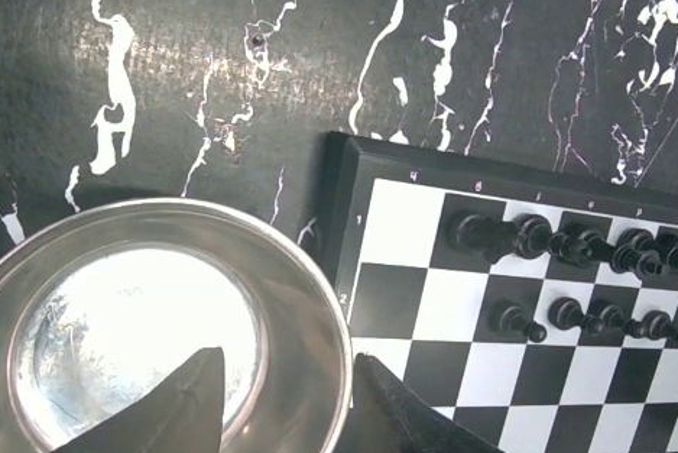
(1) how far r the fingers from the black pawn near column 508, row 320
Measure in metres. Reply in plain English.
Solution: 0.165 m in a straight line.
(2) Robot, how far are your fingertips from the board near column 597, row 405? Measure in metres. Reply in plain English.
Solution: It measures 0.240 m.
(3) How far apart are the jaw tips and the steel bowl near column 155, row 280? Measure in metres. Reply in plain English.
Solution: Close to 0.098 m.
